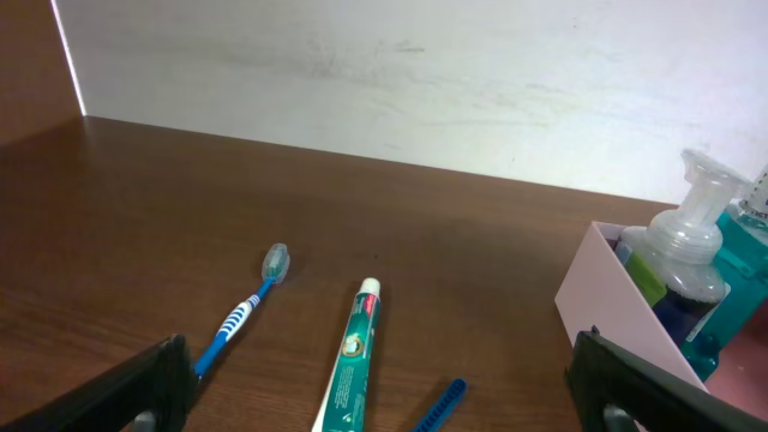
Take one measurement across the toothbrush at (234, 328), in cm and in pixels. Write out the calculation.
Actual span ≈ 13.0 cm
Opposite edges: (201, 380), (286, 249)
Span in the image = sqrt((286 - 201)^2 + (380 - 249)^2) = 156 px
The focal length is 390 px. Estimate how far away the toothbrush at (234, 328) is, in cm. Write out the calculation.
Distance from the camera = focal length * actual span / span in the image = 390 * 13.0 / 156 = 32.5 cm
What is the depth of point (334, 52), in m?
0.55
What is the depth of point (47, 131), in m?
0.57
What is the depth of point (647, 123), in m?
0.56
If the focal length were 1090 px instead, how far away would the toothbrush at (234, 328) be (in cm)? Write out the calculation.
Distance from the camera = focal length * actual span / span in the image = 1090 * 13.0 / 156 = 90.8 cm
